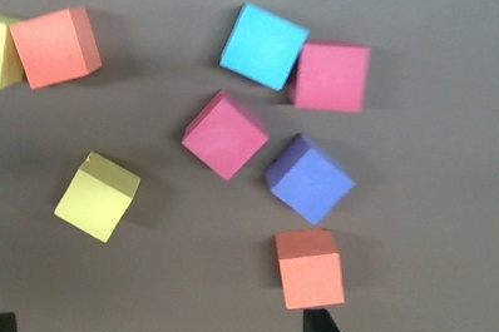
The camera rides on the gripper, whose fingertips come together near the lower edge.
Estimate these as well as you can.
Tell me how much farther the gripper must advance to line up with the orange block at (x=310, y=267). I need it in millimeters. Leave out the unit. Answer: 318
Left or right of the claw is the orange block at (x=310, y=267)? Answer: right
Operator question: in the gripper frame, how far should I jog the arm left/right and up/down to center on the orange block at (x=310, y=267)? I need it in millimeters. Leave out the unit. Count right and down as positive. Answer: [133, 108]
